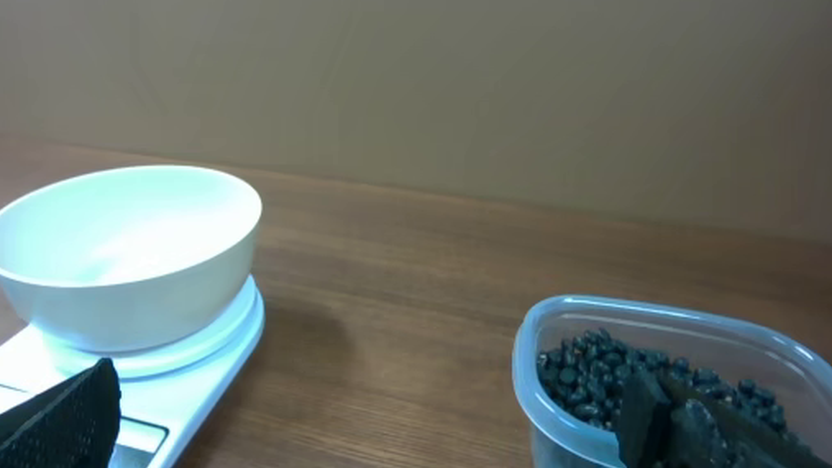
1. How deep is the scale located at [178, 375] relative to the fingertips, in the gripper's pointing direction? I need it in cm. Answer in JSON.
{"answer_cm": 17.8}
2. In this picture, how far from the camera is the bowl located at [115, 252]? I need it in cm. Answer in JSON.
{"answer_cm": 40.4}
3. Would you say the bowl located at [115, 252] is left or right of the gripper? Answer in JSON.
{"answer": "left"}
